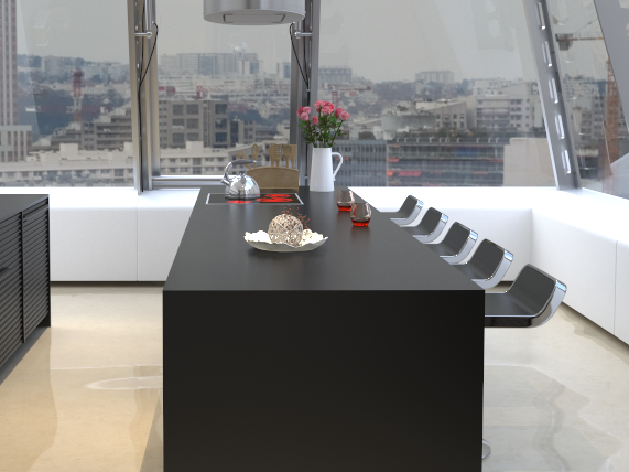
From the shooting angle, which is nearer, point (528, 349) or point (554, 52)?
point (528, 349)

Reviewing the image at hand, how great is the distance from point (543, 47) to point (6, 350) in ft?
15.8

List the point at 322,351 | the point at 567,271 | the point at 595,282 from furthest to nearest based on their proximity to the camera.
the point at 567,271 → the point at 595,282 → the point at 322,351

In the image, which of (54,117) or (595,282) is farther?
(54,117)

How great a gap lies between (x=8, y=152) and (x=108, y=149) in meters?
0.82

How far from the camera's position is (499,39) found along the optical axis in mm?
7688

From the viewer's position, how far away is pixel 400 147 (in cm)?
800

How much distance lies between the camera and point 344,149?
26.1 feet

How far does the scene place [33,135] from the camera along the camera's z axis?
7719 millimetres

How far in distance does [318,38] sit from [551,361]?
3.21 meters

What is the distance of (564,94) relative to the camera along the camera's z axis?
7.82 m

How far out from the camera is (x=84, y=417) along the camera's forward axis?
448 centimetres

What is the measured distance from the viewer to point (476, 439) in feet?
10.4

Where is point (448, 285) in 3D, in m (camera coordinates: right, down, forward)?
(0.43, 0.15, 3.19)

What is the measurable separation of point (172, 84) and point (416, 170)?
2.12 meters

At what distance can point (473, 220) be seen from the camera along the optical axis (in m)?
7.69

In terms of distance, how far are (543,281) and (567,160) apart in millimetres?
4920

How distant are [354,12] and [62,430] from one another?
14.3 ft

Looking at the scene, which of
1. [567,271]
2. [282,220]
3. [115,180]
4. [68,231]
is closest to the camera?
[282,220]

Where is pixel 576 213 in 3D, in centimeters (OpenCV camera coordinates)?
(182, -16, 698)

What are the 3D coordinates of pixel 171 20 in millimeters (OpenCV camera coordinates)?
(-1107, -1668, 7423)

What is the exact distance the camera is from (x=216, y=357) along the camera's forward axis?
308 cm

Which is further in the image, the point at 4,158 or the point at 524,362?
the point at 4,158
